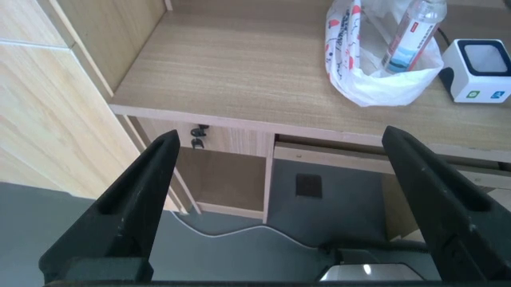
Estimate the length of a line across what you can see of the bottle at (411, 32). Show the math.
True span ≈ 5.4 cm
Edges: (399, 25), (427, 43)
Span in pixels = √((427 − 399)² + (43 − 25)²) = 33 px
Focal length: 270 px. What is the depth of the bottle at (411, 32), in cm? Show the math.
Depth = focal length × true span ÷ span in pixels = 270 × 5.4 ÷ 33 = 44.2 cm
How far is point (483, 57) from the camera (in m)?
0.48
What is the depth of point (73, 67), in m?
0.44
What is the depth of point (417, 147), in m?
0.11
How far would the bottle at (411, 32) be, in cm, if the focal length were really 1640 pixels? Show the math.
Depth = focal length × true span ÷ span in pixels = 1640 × 5.4 ÷ 33 = 268.4 cm
